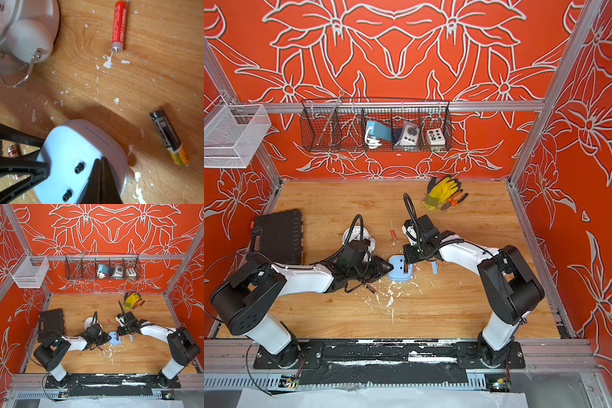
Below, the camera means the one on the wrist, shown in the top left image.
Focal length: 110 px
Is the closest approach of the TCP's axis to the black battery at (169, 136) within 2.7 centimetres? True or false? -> False
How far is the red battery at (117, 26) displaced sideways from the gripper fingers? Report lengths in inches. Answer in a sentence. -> Taken left-right from the claw, the red battery at (117, 26) is located 0.7 inches to the right.
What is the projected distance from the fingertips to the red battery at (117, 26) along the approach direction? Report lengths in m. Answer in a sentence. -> Along the tool axis, the red battery at (117, 26) sits beyond the tool tip by 0.079 metres.
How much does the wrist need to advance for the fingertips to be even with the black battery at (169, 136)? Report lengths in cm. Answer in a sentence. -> Ignoring sideways offset, the black battery at (169, 136) is ahead of the fingertips along the gripper's axis by 1.6 centimetres.
